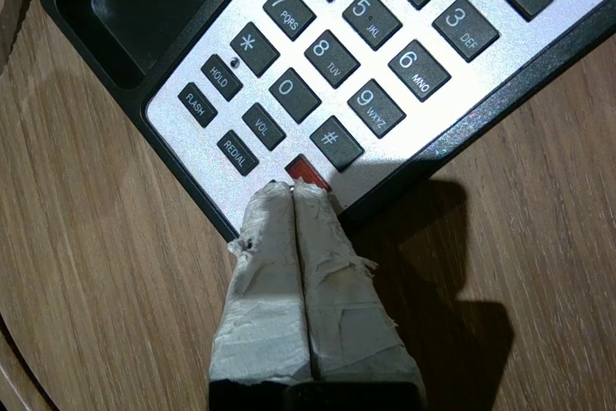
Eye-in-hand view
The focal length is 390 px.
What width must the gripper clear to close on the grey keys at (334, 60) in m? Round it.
0.01 metres.
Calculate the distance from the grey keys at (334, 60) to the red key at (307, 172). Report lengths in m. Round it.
0.03 metres.
